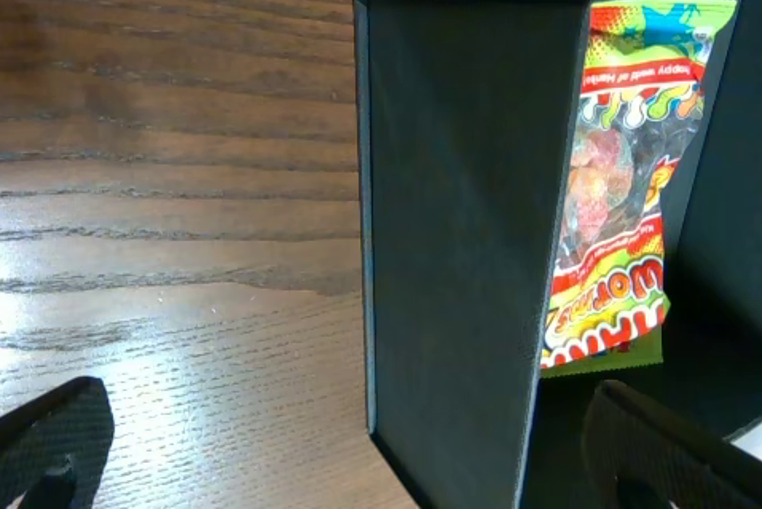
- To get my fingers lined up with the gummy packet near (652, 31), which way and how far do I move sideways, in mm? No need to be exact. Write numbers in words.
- One hundred fourteen millimetres to the right.
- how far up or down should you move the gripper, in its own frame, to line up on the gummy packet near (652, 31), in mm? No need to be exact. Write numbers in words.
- Fifty-two millimetres up.
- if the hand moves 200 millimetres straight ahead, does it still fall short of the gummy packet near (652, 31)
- No.
